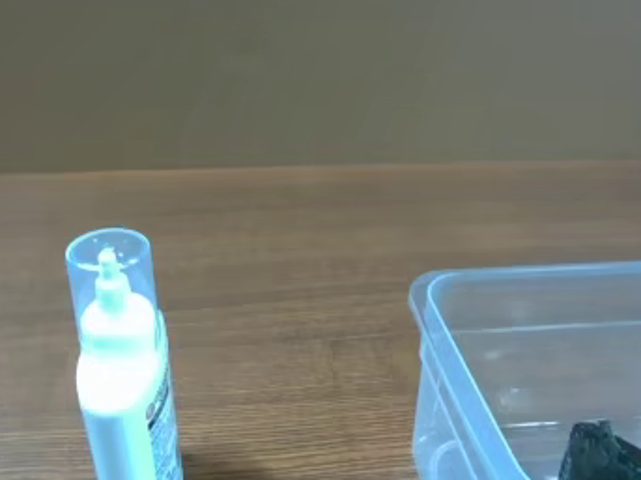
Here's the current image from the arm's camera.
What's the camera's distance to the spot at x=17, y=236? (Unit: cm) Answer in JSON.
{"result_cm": 47.8}

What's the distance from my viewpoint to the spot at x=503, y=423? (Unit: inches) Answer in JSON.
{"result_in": 12.8}

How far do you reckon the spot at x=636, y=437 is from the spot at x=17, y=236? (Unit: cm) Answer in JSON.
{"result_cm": 45.1}

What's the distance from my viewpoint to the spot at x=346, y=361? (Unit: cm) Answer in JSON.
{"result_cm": 36.6}

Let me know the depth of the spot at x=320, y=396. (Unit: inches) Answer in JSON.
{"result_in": 13.4}

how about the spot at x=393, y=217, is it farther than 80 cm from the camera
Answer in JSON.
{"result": false}

